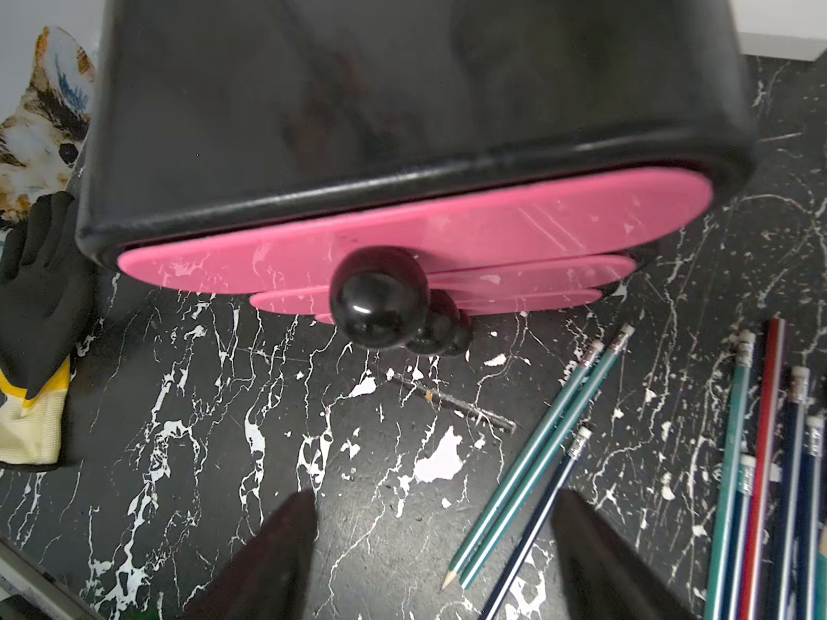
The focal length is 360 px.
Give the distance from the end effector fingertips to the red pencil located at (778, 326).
Something like 23.2 centimetres.
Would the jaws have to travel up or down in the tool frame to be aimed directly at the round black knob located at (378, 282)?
The gripper should go up.
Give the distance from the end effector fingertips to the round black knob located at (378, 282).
Something like 5.9 centimetres.
